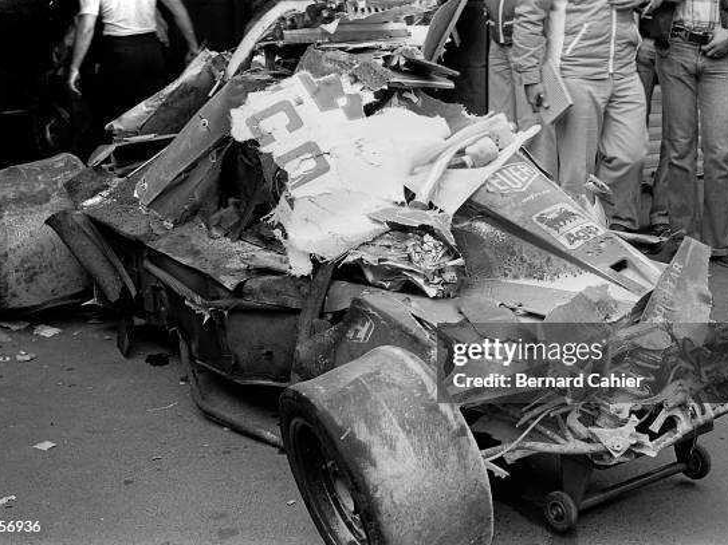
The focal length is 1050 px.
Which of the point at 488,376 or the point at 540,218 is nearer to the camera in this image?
the point at 488,376

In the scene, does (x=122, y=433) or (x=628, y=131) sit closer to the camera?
(x=122, y=433)

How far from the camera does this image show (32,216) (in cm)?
612

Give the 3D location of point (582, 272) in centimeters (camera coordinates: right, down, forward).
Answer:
(82, 0, 394)

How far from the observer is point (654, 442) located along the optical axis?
131 inches

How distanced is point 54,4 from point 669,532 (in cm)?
589

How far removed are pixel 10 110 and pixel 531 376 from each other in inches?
226

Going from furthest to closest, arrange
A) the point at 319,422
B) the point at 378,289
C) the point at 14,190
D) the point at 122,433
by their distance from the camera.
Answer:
the point at 14,190, the point at 122,433, the point at 378,289, the point at 319,422

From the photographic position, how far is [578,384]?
327 centimetres

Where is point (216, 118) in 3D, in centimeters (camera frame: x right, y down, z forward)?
(-70, -73, 496)

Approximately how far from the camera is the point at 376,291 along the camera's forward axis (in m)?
3.79

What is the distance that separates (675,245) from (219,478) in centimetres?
208

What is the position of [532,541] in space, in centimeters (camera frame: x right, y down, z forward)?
(59, 95, 368)

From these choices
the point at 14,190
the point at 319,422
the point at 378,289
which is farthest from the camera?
the point at 14,190

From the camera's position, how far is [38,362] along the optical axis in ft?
19.0

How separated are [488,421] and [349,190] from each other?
117 centimetres

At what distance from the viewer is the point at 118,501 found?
412 centimetres

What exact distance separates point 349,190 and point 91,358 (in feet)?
7.60

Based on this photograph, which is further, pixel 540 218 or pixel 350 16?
pixel 350 16

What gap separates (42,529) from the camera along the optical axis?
393 centimetres

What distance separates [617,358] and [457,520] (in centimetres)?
76

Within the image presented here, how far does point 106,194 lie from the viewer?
220 inches

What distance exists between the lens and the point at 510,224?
4055mm
